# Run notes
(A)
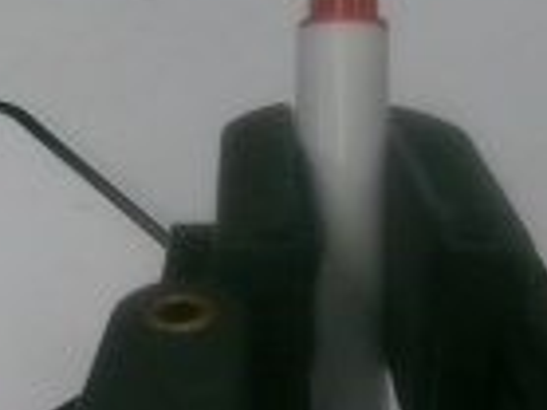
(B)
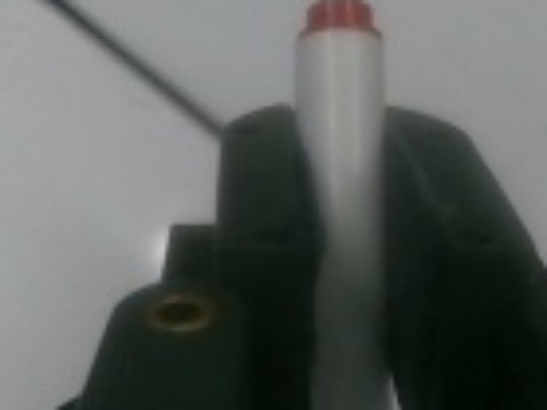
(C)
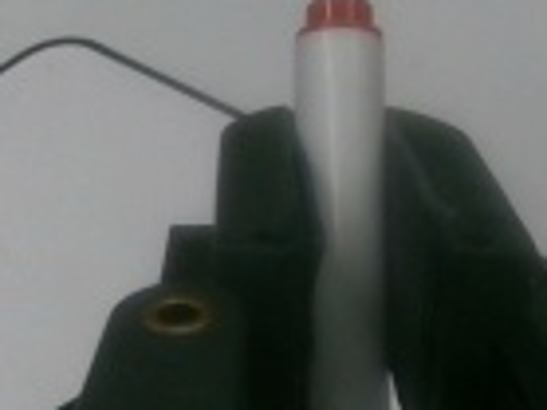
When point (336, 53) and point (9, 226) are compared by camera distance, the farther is point (9, 226).
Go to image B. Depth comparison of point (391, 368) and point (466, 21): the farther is point (466, 21).
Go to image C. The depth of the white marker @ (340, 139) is 3.7 in.
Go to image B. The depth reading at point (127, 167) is 6.5 in.
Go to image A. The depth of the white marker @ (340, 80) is 3.6 in.
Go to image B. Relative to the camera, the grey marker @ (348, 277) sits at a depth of 3.7 in.
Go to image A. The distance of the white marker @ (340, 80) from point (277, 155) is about 0.4 in.
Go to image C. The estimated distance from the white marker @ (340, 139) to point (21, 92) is 8.5 in.
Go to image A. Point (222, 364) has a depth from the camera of 2.6 in.
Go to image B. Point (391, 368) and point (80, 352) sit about 2.6 in from each other.
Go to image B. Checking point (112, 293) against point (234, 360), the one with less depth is point (234, 360).
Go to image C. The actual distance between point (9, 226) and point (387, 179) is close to 6.9 in.
